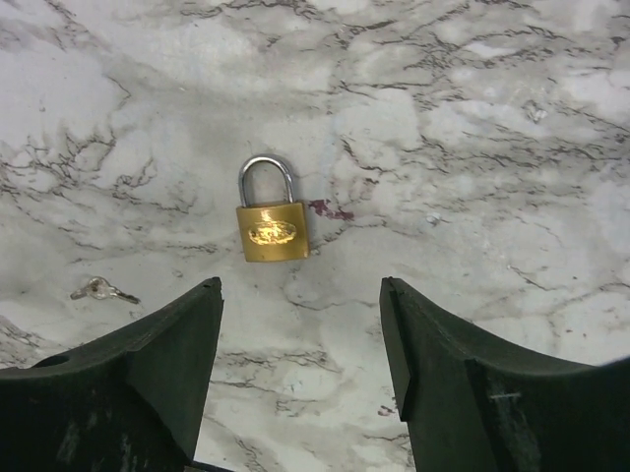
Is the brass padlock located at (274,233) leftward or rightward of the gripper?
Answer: left
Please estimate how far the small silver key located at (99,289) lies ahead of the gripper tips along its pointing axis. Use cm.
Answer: 5 centimetres
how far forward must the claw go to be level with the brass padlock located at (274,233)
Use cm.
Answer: 5 centimetres
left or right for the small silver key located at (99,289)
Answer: left
